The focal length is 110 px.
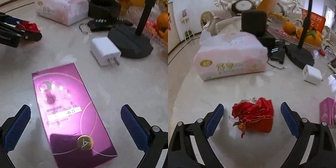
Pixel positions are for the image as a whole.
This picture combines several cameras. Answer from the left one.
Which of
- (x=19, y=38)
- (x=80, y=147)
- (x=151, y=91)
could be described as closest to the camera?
(x=80, y=147)

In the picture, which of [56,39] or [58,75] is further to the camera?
[56,39]

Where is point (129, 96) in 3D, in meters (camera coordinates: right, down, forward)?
(0.071, 0.019, 0.160)

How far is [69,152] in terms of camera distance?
0.088 m

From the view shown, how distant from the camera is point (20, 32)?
134 mm

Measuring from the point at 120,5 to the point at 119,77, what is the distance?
267mm

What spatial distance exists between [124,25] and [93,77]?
178 millimetres

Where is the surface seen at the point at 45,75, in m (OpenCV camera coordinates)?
(-0.045, -0.010, 0.127)

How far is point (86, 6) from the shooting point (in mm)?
241

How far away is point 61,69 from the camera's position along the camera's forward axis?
0.135 m

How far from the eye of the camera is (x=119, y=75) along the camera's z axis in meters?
0.179

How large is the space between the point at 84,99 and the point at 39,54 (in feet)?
0.412

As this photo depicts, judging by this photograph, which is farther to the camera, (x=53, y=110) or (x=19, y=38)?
(x=19, y=38)

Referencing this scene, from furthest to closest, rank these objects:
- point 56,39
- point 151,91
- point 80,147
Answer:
point 56,39
point 151,91
point 80,147

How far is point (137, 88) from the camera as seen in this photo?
0.557 ft

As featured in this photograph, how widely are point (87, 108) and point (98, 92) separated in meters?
0.049

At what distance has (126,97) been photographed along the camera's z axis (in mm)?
158

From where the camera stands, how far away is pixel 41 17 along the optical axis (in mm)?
263

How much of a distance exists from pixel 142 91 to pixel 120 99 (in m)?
0.046

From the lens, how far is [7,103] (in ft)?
0.424

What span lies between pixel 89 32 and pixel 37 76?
174 mm

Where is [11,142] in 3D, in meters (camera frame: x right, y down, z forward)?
(-0.054, 0.047, 0.063)

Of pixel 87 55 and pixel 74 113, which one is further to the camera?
pixel 87 55
